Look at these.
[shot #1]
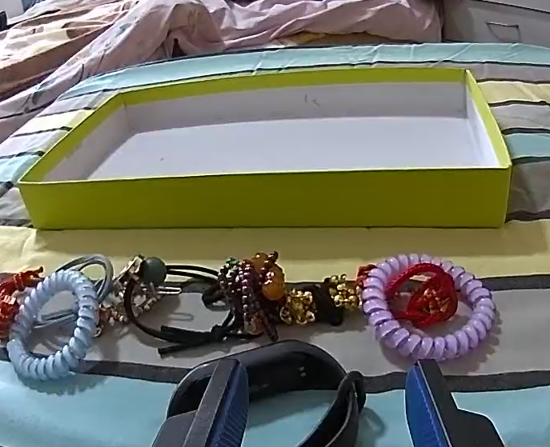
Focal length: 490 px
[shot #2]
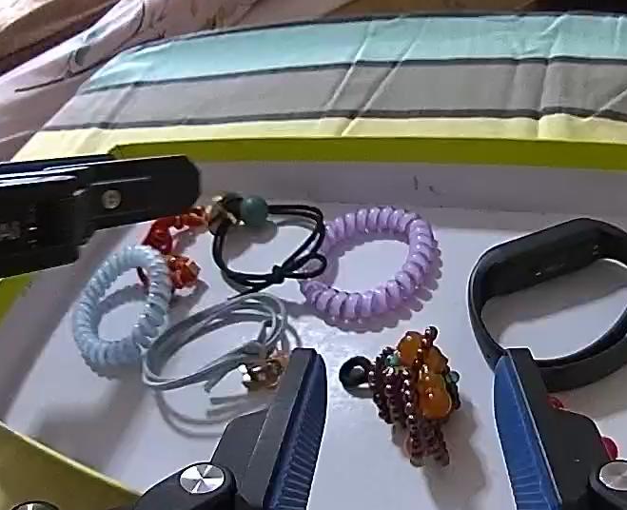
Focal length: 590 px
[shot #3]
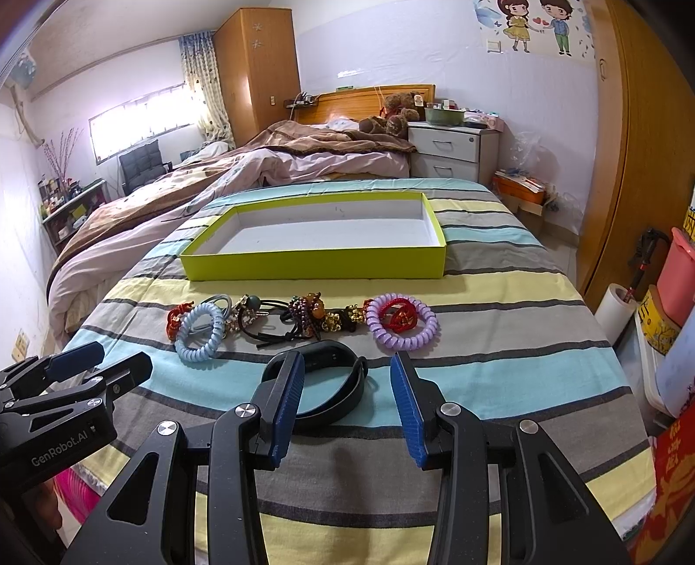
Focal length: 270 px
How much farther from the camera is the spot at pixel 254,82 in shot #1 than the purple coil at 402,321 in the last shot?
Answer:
17.8 cm
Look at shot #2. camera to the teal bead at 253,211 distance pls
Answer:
around 24.9 cm
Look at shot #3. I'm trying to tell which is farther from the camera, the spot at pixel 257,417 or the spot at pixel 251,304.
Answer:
the spot at pixel 251,304
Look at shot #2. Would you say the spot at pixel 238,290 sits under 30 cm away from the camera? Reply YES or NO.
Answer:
YES
